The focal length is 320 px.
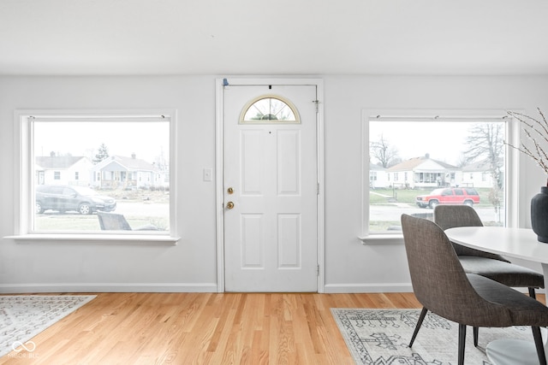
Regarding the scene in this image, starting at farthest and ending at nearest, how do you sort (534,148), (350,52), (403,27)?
(534,148)
(350,52)
(403,27)

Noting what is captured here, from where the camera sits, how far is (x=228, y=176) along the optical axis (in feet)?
10.7

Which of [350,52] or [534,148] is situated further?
[534,148]

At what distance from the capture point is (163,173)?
3.39 m

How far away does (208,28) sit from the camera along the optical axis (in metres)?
2.25

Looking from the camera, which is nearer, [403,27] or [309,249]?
[403,27]

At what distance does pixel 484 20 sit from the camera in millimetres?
2113

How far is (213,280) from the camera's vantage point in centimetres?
324

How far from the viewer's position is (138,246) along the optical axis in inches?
128

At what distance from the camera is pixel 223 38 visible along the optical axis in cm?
241

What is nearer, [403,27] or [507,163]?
[403,27]

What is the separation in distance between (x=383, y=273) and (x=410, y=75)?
2.01 m

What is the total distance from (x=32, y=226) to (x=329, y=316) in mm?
3147

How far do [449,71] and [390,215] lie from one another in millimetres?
1525

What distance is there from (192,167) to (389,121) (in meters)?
2.07

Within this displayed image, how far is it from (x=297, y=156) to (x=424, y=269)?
69.3 inches

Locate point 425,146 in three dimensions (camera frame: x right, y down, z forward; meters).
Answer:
(1.59, -0.38, 3.36)

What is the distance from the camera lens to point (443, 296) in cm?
164

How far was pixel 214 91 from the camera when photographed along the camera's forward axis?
3.24 m

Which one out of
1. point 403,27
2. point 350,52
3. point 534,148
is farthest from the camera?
point 534,148

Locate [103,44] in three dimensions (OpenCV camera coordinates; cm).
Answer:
(-132, -107, 248)

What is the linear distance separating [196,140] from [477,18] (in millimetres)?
2485

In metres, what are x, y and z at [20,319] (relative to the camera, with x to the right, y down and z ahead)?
(-2.05, 1.11, 2.61)
